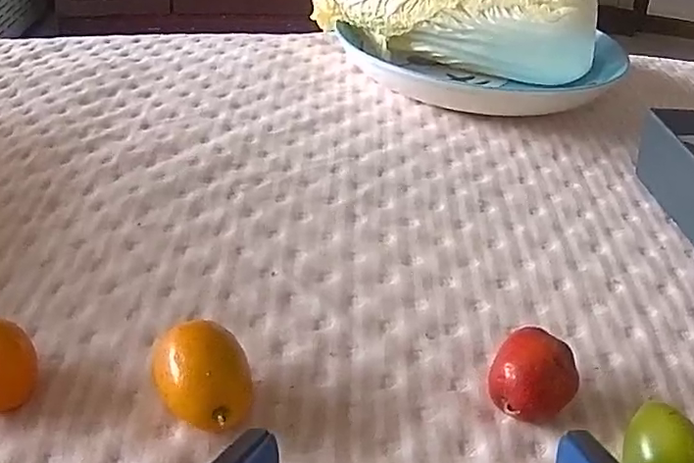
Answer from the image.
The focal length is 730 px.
Tell me which is smaller in real life, the red fruit @ (x=531, y=379) or the cabbage.
the red fruit
Camera-relative depth: does the red fruit @ (x=531, y=379) move closer or farther to get to the plate @ (x=439, y=86)?
farther
Camera directions only: what left/right, up/down and forward/back move takes the cabbage @ (x=516, y=20) to the plate @ (x=439, y=86)?
left: 5.0 cm, down: 5.3 cm, back: 2.7 cm
Please state whether the plate @ (x=439, y=86) is down or up from the red fruit @ (x=531, y=379) in the image frame.
up
State which way the red fruit @ (x=531, y=379) must move sideways for it to be horizontally centred in the photo.
left
